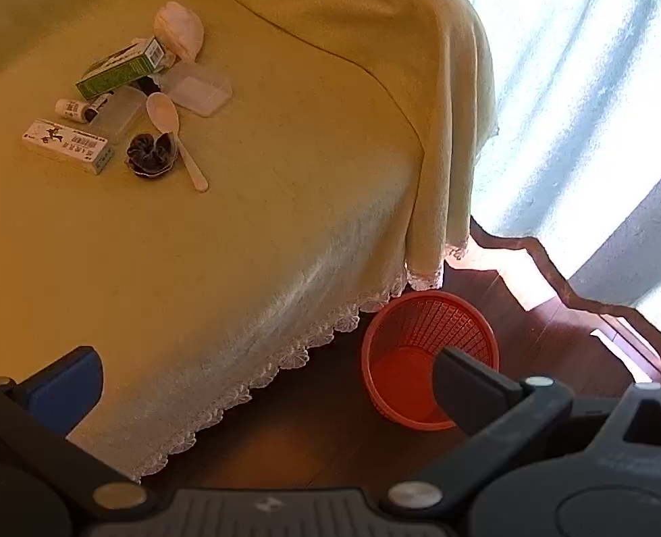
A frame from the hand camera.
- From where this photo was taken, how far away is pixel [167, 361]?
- 50.2 cm.
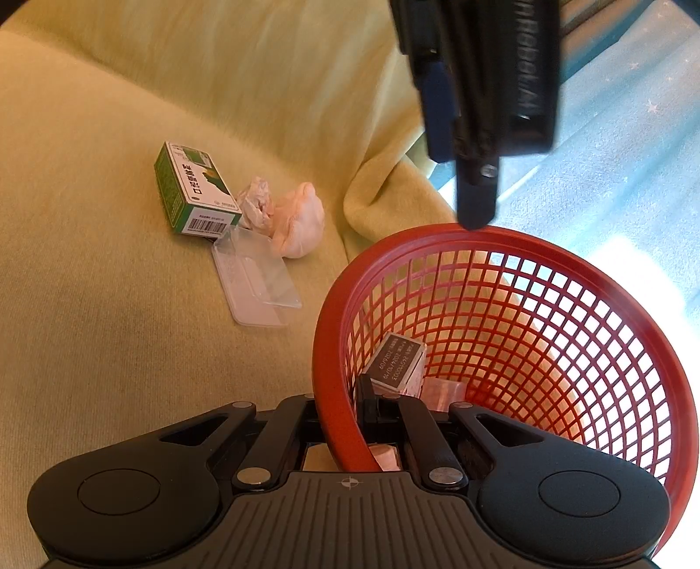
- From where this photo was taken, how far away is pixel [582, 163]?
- 45.0 cm.
